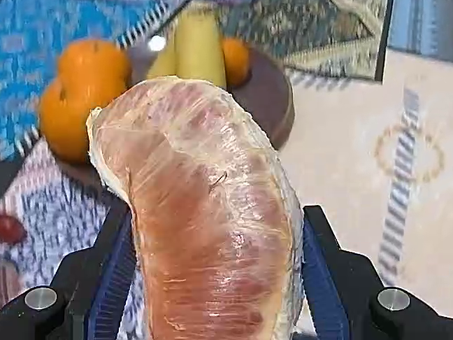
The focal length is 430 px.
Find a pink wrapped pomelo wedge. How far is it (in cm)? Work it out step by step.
Position in the image: (212, 244)
Endpoints: (142, 272), (302, 232)
Size in pixels = √((302 - 142)² + (272 - 232)²) = 165 px
Real size ≈ 4.2 cm
Depth = focal length · real size / size in pixels = 430 · 4.2 / 165 = 10.9 cm
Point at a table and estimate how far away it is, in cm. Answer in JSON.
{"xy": [421, 153], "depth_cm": 28.6}
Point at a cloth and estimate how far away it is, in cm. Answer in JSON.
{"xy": [50, 220], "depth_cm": 27.3}
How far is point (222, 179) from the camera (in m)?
0.107
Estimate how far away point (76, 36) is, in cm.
45.7
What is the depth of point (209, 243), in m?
0.102
